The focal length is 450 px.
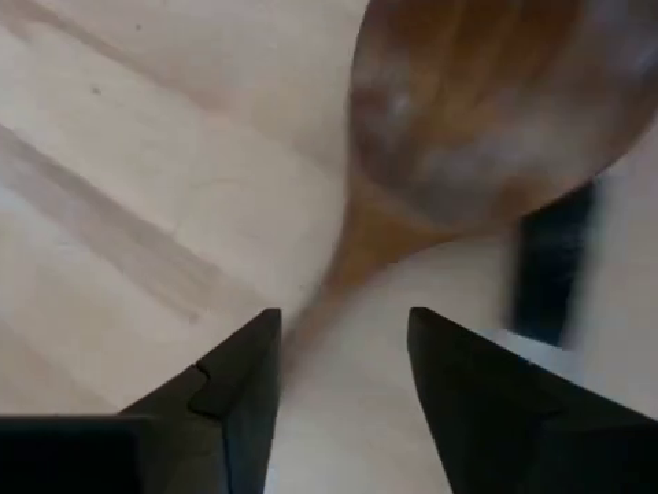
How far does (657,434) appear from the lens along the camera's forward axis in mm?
42

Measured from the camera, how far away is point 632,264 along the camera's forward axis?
0.099 metres

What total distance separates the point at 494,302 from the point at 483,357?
0.120 ft

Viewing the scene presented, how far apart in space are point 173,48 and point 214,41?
0.013 meters

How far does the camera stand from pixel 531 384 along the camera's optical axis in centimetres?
6.8

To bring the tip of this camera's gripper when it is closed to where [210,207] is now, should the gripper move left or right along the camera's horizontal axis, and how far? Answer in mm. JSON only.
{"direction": "left", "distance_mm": 39}

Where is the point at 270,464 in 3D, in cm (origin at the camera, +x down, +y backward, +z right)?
(7.8, -15.8, -2.1)

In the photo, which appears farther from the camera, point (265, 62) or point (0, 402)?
point (0, 402)

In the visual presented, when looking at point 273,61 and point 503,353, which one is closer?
point 503,353

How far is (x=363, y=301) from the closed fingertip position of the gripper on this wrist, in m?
0.015

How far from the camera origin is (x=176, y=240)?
0.136 m

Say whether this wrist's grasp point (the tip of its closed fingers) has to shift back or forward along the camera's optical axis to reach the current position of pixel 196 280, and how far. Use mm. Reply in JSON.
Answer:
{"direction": "forward", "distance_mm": 29}

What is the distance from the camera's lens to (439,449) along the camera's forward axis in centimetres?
9.0

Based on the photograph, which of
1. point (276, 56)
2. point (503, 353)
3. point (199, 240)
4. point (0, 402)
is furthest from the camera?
point (0, 402)

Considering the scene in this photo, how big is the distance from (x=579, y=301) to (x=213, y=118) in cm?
10.1

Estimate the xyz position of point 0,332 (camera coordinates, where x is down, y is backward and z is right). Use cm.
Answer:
(3.8, -18.5, -14.5)

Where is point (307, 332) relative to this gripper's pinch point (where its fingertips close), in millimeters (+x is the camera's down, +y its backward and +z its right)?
(6, -23, -10)

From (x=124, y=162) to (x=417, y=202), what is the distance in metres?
0.089

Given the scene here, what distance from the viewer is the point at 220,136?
11.9cm

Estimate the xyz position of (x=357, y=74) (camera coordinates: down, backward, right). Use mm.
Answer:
(-39, -101, 6)

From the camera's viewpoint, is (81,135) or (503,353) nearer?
(503,353)

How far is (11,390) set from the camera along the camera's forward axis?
0.199m

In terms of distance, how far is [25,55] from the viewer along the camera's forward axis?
13.1 cm

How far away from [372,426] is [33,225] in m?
0.138

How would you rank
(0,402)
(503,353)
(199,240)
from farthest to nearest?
(0,402) > (199,240) > (503,353)

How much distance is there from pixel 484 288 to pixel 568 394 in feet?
0.155

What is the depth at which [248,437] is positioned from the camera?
0.071m
